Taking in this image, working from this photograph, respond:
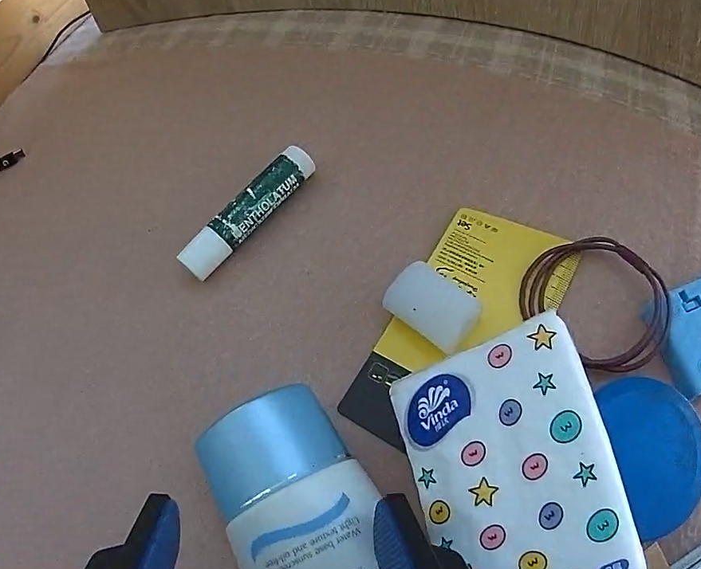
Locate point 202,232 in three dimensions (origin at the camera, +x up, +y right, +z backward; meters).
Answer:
(0.023, -0.060, -0.196)

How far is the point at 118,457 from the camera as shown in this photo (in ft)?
0.553

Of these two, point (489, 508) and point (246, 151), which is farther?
point (246, 151)

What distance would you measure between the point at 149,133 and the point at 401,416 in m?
0.231

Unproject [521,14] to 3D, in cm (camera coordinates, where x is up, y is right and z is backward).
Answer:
(15.8, 10.2, -24.0)

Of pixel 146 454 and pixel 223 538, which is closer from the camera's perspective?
pixel 223 538

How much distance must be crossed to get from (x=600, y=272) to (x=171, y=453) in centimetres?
17.4

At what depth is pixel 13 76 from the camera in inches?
15.26

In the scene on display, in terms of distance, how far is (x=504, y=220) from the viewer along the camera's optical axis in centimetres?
18.3

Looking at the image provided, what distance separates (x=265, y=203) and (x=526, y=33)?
18.7cm

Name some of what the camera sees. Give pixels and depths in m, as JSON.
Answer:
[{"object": "sunscreen bottle", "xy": [312, 567], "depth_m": 0.110}, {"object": "lip balm stick", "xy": [248, 213], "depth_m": 0.198}, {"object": "tissue pack", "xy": [519, 464], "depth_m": 0.108}]

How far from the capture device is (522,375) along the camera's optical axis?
0.385 ft

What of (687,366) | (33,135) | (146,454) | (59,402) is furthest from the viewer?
(33,135)

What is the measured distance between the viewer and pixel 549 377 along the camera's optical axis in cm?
11.4

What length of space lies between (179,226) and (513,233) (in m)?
0.148

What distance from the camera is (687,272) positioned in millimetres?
159

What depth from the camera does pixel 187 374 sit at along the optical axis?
18.1cm

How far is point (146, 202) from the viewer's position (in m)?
0.238
